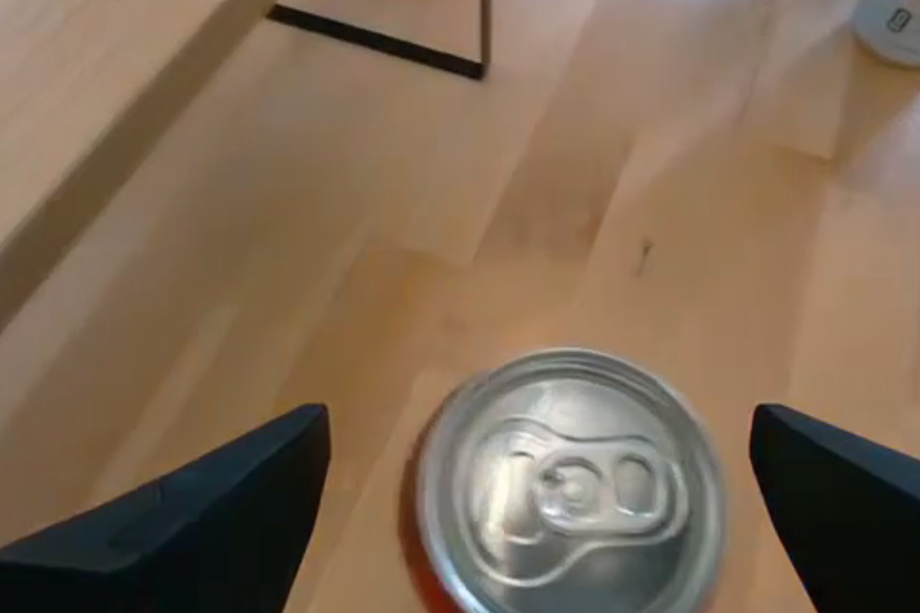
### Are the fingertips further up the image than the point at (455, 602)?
Yep.

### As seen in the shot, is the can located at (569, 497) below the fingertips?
Yep.

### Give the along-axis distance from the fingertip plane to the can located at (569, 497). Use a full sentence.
The forward distance from the fingertips along the tool axis to the can located at (569, 497) is 9.7 cm.

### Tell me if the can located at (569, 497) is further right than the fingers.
yep

